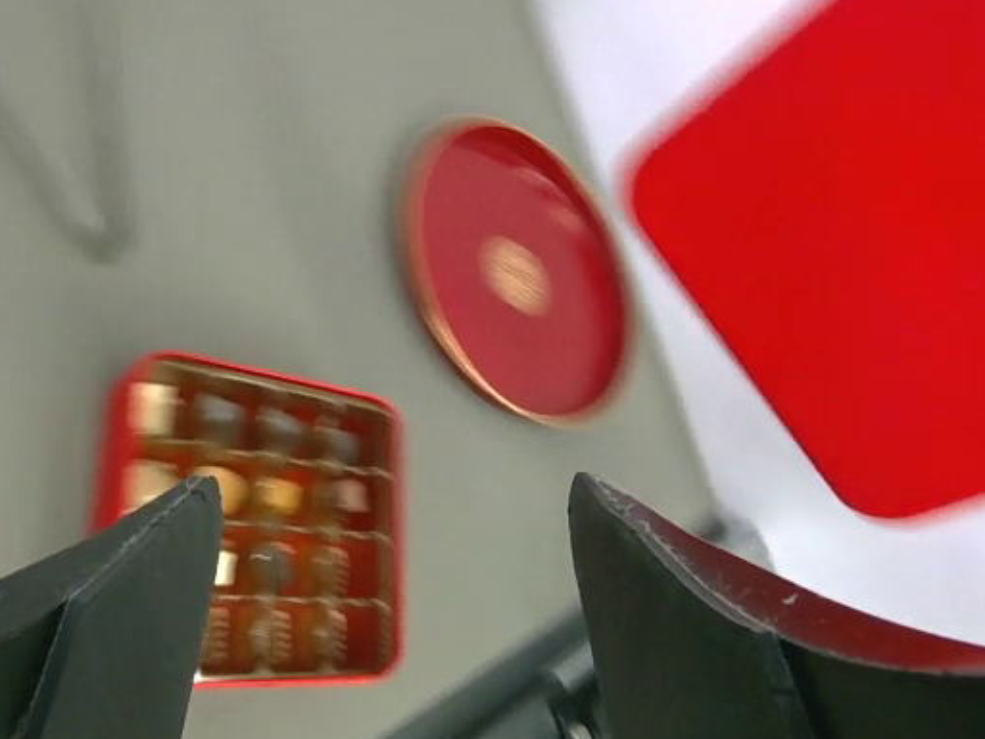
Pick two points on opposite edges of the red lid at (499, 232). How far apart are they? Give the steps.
True size ≈ 29.6 cm
Opposite edges: (459, 123), (570, 419)
Size in the image = √((570 - 459)² + (419 - 123)²) = 316 px
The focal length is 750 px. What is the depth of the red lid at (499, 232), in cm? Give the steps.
Depth = focal length × true size / size in the image = 750 × 29.6 / 316 = 70.3 cm
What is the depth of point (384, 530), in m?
0.49
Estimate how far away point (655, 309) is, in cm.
88.9
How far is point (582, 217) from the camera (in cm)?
80.3
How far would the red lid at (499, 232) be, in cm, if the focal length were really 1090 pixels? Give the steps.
Depth = focal length × true size / size in the image = 1090 × 29.6 / 316 = 102.1 cm
